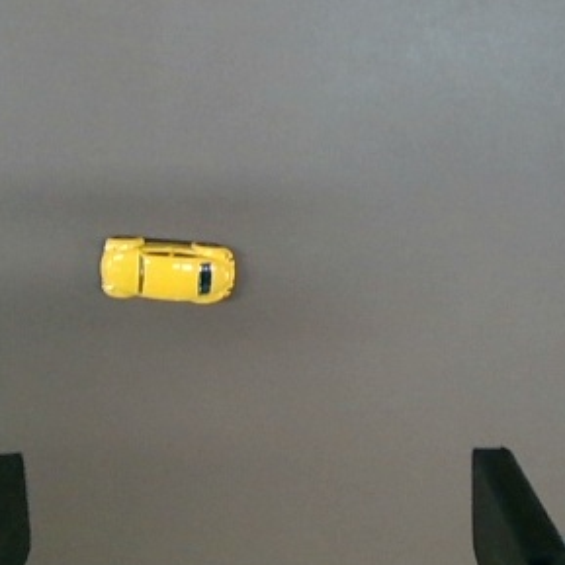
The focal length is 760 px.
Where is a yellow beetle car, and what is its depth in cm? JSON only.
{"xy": [161, 270], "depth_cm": 57.2}
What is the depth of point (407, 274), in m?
0.609
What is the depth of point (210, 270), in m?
0.576
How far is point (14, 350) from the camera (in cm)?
62.9
